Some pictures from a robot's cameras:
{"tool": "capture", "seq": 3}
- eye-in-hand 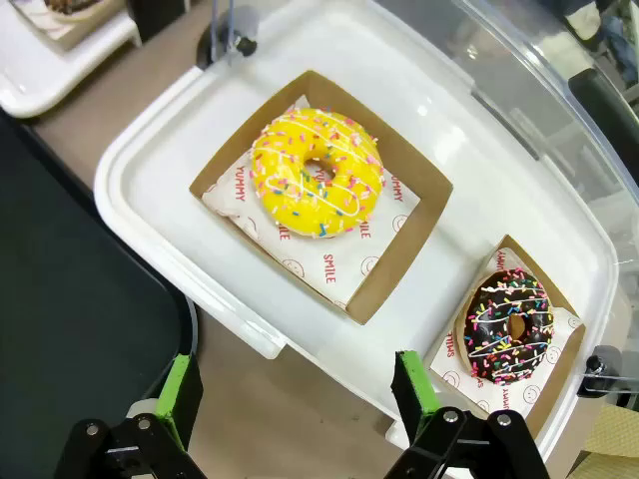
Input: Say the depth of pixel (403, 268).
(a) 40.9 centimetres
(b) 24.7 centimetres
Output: (b) 24.7 centimetres
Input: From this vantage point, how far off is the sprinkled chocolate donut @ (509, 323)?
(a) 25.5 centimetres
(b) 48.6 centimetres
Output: (a) 25.5 centimetres
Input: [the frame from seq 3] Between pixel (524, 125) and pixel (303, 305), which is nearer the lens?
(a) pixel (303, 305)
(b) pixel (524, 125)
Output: (a) pixel (303, 305)
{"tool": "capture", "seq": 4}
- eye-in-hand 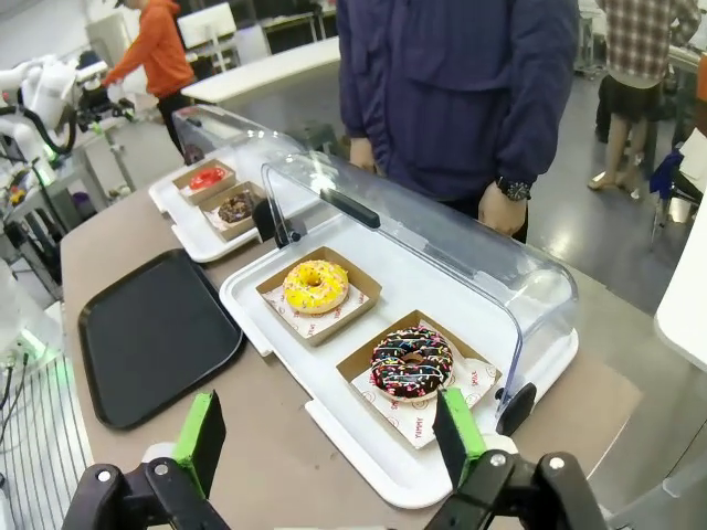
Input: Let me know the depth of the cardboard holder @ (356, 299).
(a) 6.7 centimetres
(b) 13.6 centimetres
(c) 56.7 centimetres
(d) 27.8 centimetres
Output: (c) 56.7 centimetres
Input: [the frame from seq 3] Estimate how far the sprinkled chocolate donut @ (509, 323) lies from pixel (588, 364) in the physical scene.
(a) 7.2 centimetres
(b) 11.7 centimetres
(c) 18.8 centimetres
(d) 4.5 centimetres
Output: (b) 11.7 centimetres
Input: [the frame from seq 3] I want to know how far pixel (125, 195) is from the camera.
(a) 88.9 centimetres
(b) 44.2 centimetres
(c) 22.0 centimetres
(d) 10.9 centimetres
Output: (c) 22.0 centimetres
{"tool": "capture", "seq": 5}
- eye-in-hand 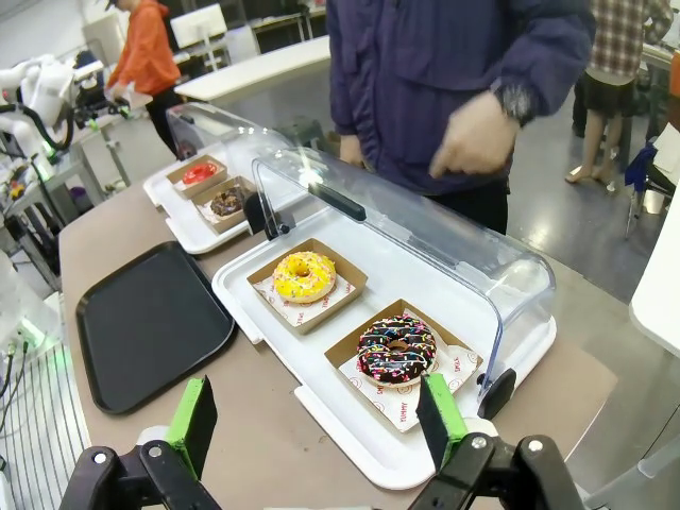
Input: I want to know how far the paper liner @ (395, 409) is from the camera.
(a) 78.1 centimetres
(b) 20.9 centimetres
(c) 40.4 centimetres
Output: (c) 40.4 centimetres
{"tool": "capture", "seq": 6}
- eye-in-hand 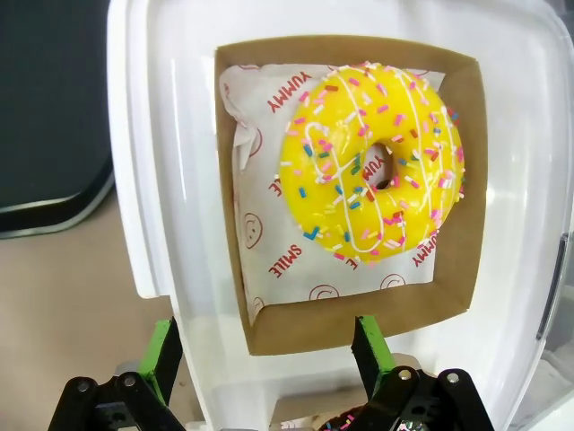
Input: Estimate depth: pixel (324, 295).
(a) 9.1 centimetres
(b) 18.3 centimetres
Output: (b) 18.3 centimetres
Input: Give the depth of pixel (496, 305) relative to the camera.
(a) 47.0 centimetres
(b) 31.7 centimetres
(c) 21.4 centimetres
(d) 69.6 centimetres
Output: (c) 21.4 centimetres
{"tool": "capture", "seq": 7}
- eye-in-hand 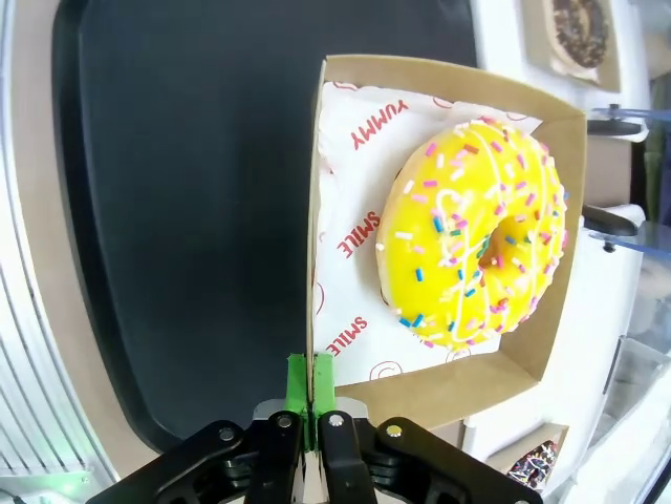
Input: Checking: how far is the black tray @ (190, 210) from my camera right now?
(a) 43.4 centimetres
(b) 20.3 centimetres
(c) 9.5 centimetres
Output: (b) 20.3 centimetres
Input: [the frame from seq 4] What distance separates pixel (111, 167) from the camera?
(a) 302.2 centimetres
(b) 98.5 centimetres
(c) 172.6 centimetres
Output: (a) 302.2 centimetres
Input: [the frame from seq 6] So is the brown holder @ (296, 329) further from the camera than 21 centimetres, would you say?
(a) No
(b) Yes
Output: (a) No
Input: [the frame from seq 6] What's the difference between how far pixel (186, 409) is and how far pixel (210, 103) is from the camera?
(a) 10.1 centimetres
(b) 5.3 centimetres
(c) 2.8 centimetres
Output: (b) 5.3 centimetres
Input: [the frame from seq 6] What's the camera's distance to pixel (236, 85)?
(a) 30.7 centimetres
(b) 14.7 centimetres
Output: (b) 14.7 centimetres
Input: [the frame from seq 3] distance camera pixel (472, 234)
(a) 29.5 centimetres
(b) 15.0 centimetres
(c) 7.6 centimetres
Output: (a) 29.5 centimetres
